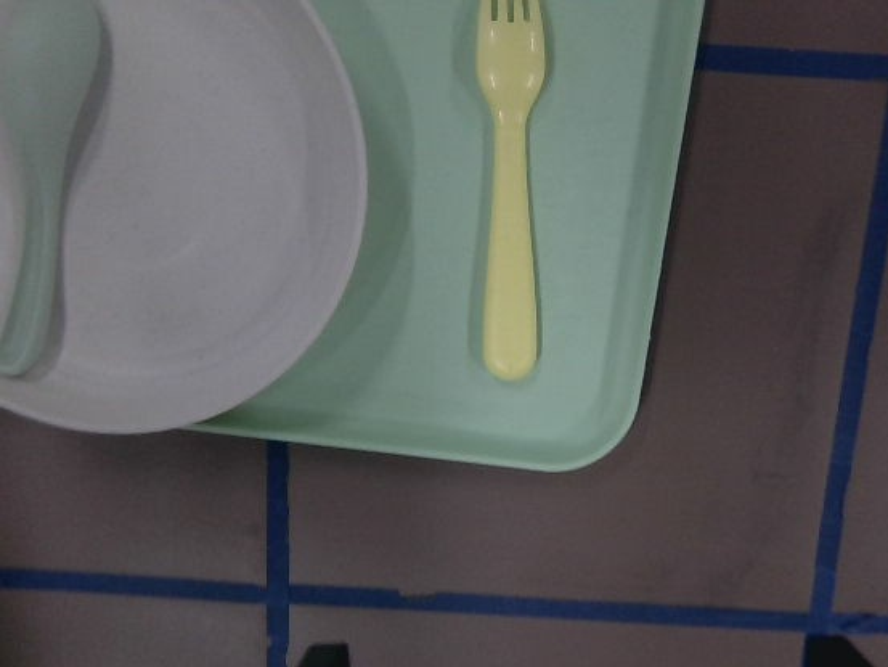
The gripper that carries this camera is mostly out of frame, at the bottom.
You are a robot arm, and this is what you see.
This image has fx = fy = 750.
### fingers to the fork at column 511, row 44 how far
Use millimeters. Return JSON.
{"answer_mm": 221}

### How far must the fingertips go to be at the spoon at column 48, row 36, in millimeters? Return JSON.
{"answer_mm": 284}

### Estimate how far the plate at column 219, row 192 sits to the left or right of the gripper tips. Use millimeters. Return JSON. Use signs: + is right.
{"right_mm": -131}

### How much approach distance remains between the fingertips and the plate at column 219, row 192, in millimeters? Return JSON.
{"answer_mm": 145}

